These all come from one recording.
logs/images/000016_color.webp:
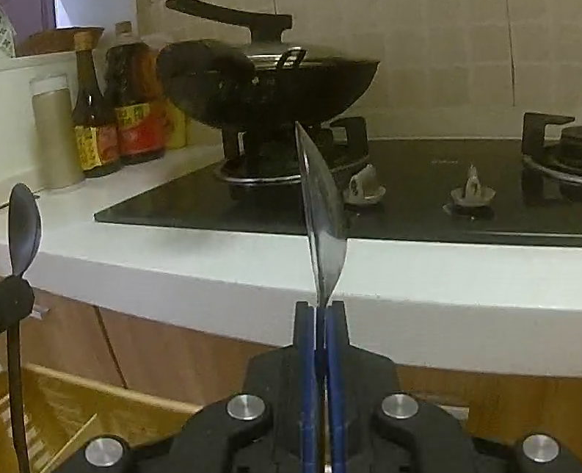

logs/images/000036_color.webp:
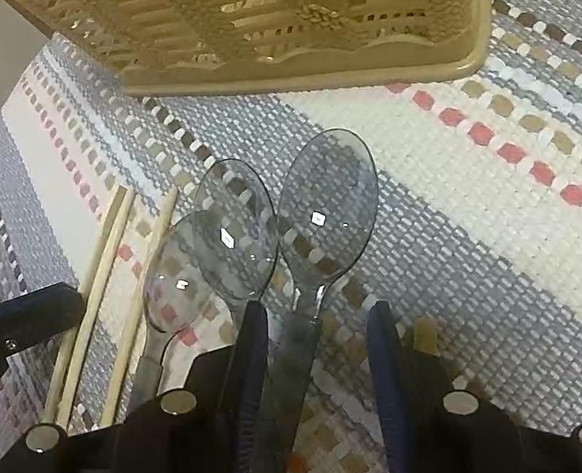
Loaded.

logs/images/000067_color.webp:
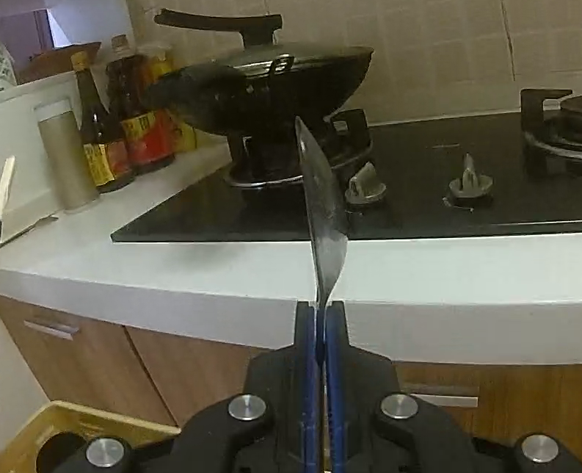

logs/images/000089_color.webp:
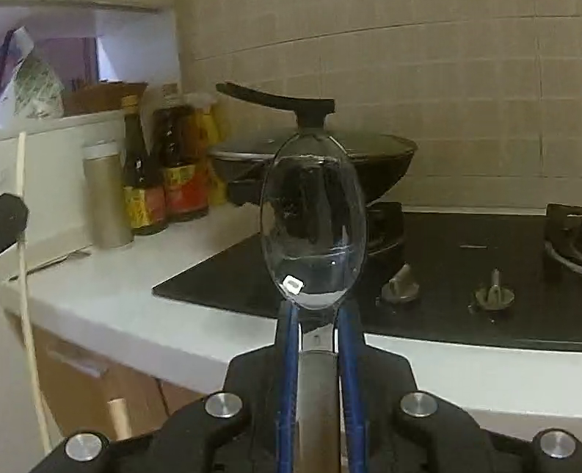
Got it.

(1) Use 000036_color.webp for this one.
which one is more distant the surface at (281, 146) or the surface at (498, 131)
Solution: The surface at (281, 146).
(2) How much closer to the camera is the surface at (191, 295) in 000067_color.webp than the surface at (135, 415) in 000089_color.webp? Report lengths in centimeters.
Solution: 20.6 cm.
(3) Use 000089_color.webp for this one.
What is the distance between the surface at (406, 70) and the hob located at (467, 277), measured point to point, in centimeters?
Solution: 48.0 cm.
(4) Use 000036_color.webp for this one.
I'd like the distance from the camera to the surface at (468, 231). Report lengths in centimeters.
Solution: 13.6 cm.
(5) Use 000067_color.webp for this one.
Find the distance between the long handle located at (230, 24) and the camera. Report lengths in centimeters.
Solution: 55.6 cm.
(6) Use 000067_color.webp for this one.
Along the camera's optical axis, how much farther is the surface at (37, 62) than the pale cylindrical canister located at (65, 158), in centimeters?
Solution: 11.2 cm.
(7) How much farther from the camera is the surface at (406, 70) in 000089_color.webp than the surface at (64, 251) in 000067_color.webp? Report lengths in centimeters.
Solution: 25.9 cm.
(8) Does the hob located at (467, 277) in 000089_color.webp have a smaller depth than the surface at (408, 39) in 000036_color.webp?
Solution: No.
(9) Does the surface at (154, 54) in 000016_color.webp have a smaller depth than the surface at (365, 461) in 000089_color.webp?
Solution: No.
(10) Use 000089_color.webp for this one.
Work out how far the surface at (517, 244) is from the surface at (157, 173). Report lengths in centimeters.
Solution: 66.9 cm.
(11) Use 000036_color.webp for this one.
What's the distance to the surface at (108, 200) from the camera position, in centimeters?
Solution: 20.8 cm.
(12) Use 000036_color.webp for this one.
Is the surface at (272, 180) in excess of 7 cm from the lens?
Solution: Yes.
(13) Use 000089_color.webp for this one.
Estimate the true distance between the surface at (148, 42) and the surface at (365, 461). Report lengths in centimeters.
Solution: 119.5 cm.
